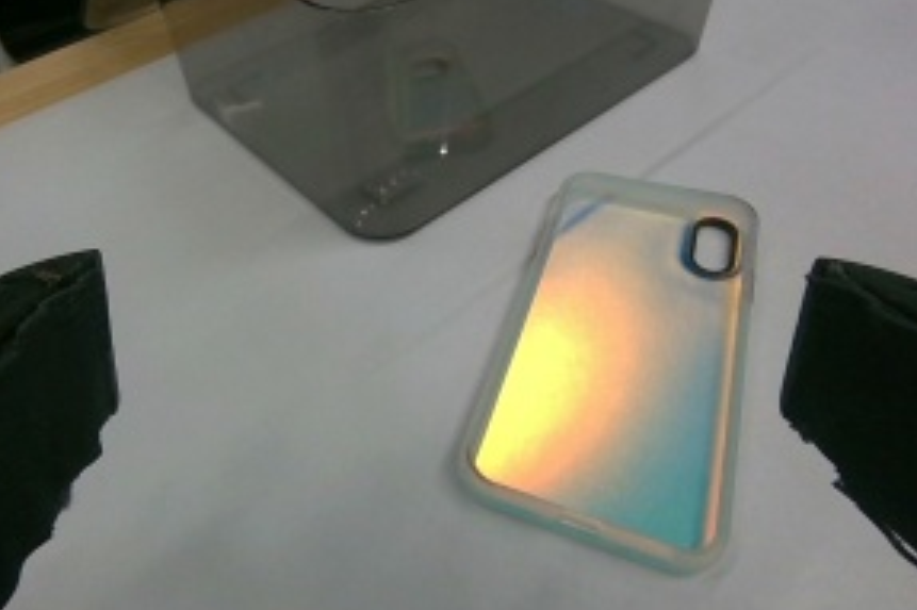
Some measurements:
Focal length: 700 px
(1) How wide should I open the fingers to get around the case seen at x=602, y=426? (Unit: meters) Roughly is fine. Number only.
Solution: 0.08
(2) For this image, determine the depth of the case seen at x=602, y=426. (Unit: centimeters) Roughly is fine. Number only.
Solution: 21
